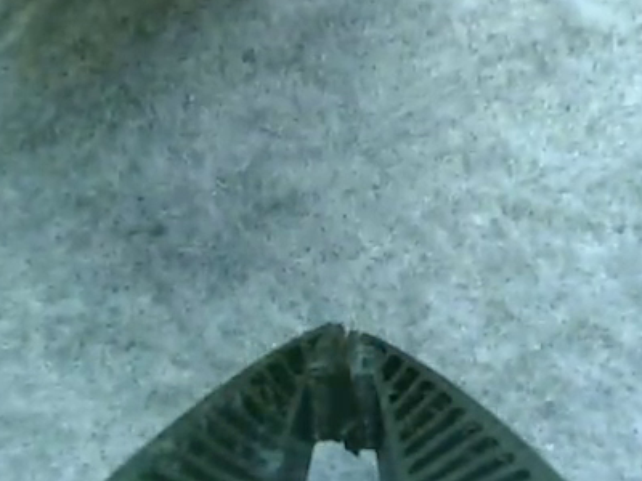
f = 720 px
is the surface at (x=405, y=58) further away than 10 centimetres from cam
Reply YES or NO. YES
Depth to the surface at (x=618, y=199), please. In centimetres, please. 14.5 centimetres
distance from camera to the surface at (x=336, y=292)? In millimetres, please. 156 millimetres
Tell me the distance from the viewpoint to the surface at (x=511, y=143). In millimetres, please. 153 millimetres
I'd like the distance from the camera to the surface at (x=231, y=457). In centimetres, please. 9.9 centimetres
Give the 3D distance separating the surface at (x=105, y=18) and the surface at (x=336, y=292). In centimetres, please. 9.4 centimetres
